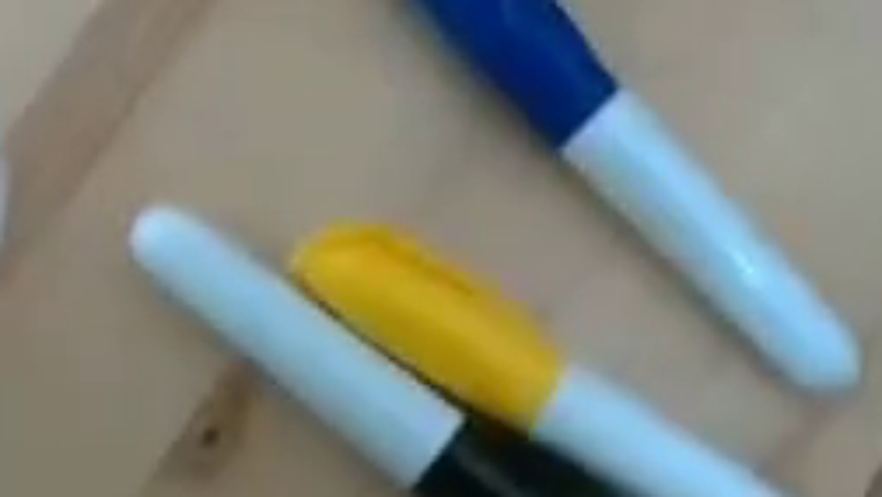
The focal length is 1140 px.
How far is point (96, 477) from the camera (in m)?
0.152
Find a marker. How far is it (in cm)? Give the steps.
Location: (498, 15)
Endpoints: (589, 180), (655, 117)
Size in the image = √((655 - 589)² + (180 - 117)²) = 91 px
Real size ≈ 1.2 cm
Distance from the camera = focal length × real size / size in the image = 1140 × 1.2 / 91 = 15.0 cm
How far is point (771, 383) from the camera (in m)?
0.160
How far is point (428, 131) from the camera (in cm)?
15.8
